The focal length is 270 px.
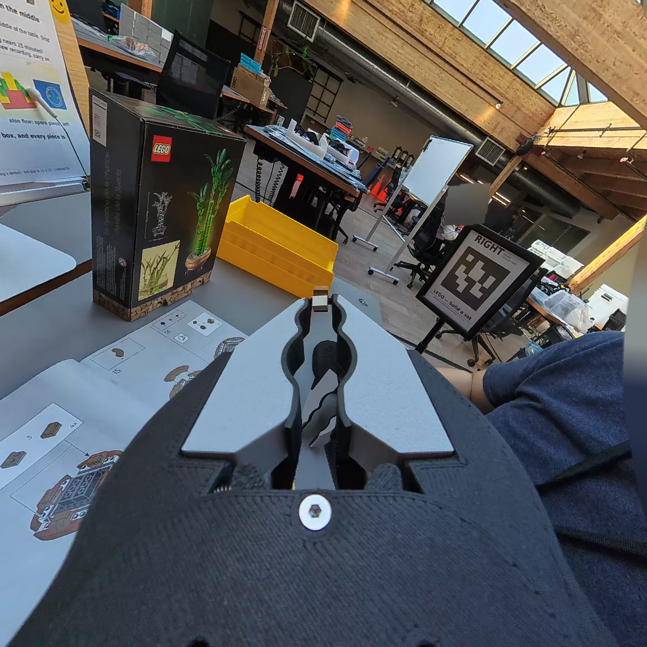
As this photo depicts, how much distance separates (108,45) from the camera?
1.744 meters

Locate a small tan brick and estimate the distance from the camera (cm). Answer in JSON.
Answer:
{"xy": [320, 302], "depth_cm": 13.9}

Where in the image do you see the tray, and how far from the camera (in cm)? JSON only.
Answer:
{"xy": [276, 245], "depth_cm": 59.1}

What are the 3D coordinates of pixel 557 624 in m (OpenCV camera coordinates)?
(0.033, 0.043, 0.039)

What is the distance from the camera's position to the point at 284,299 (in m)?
0.631

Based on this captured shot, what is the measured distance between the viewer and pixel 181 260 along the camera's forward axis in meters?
0.425

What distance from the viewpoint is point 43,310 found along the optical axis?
34.8 cm

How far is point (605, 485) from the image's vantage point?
0.257m

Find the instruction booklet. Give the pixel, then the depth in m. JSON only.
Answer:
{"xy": [105, 378], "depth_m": 0.320}

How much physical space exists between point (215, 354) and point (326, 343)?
21.6 cm

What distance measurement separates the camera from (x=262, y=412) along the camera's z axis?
0.074 m

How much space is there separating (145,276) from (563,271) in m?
5.995

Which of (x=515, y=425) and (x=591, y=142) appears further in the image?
(x=591, y=142)

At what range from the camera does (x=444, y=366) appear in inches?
91.97

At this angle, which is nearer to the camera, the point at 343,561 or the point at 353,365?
the point at 343,561

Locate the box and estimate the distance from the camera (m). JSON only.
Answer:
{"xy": [154, 206], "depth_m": 0.319}

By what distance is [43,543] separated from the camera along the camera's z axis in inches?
8.40

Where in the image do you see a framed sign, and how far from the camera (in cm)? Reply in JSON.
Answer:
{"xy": [479, 280], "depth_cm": 86.1}

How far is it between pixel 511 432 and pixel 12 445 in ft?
1.740

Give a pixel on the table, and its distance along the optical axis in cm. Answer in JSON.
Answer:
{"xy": [52, 332], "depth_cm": 33.3}

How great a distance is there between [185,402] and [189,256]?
1.387ft

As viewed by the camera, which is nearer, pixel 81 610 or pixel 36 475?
pixel 81 610

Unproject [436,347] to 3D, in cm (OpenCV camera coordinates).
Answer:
(106.0, 22.3, 254.6)
